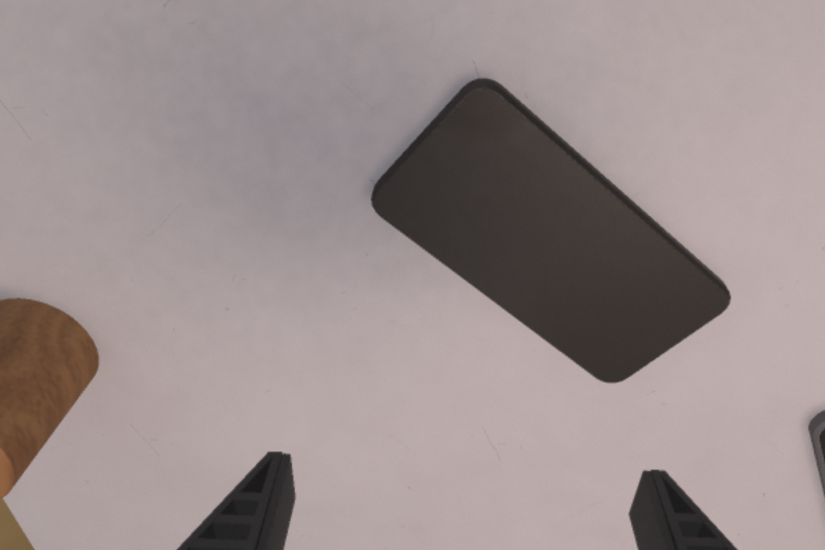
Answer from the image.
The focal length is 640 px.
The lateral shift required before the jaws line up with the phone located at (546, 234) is 3.5 centimetres to the right.
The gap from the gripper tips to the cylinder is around 21.7 centimetres.
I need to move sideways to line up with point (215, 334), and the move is 11.3 centimetres to the left.
